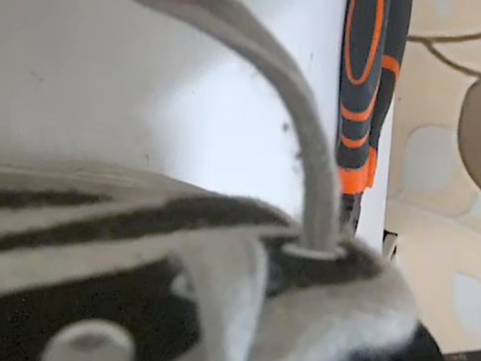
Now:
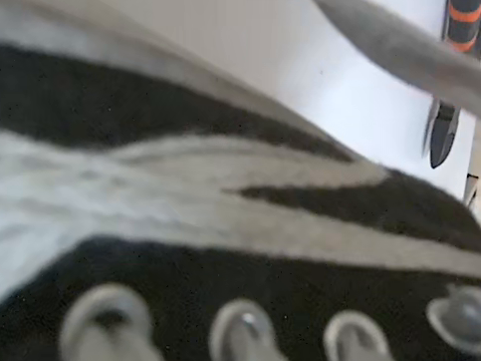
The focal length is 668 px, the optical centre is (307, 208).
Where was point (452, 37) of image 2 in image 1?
[347, 131]
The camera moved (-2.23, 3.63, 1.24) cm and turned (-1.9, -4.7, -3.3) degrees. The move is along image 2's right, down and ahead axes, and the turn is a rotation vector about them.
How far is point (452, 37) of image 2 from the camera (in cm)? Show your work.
Match in image 1: (347, 131)
Lens distortion: small, but non-square pixels can throw off triangulation
Depth by eye ≈ 35.5 cm
